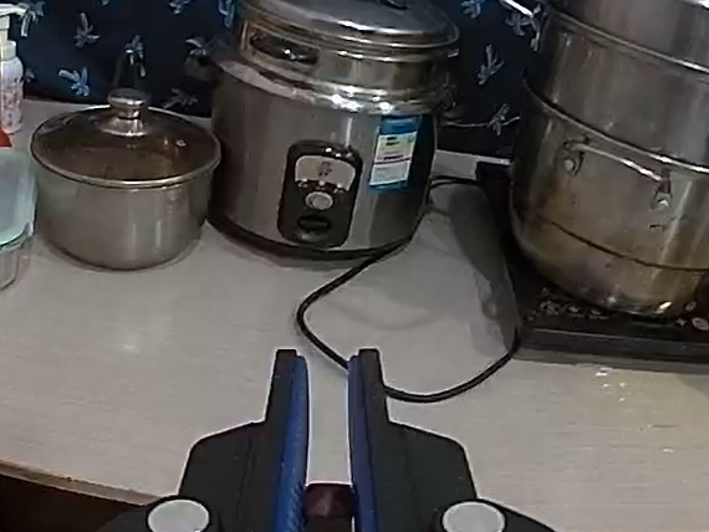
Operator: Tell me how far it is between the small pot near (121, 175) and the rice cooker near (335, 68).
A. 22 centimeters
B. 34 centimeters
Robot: A.
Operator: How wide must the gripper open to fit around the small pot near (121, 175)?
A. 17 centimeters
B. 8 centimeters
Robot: A.
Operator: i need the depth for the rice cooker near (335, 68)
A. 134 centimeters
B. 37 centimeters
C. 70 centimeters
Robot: C.
